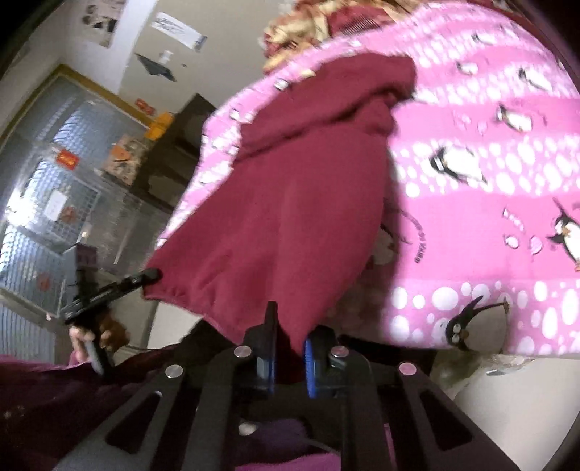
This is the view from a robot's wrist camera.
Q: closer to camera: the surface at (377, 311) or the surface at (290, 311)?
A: the surface at (290, 311)
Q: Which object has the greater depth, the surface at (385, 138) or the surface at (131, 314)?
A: the surface at (131, 314)
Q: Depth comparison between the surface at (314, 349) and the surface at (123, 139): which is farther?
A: the surface at (123, 139)
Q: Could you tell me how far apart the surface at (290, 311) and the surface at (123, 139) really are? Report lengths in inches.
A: around 104.4 inches
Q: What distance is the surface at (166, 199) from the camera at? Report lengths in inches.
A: around 83.2 inches
